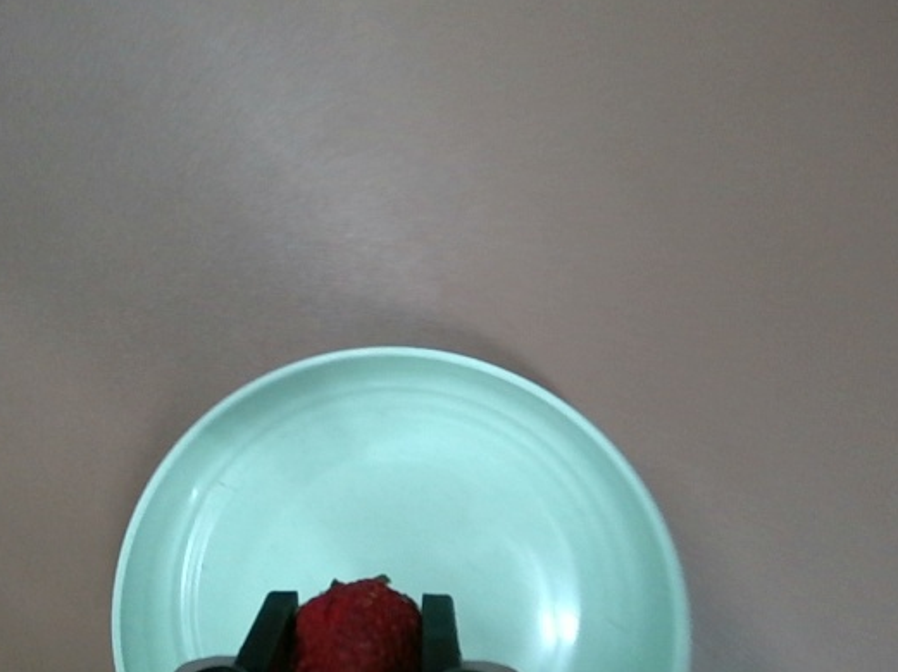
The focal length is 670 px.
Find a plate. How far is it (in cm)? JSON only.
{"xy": [426, 467], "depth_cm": 24.4}
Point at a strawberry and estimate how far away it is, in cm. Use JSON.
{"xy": [357, 631], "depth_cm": 13.9}
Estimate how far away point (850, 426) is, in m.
0.239
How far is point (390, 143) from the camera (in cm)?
24.5
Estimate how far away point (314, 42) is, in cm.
24.5
